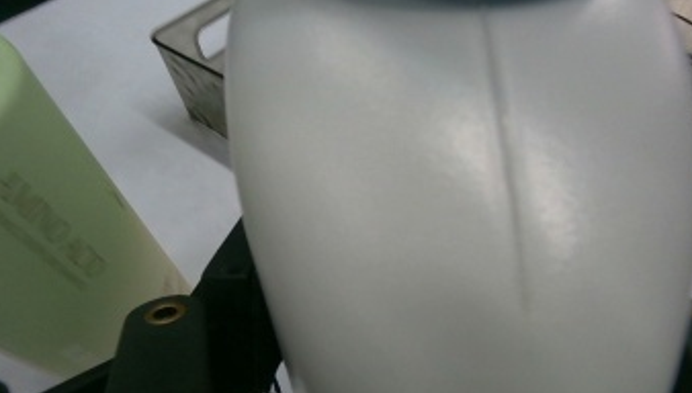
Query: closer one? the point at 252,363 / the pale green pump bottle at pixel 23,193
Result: point at 252,363
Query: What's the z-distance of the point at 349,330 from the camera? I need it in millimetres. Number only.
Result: 63
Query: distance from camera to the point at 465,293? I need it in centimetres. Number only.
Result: 6.0
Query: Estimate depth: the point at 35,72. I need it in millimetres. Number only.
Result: 428
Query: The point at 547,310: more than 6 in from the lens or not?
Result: No
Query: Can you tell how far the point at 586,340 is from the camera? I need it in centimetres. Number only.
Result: 5.9
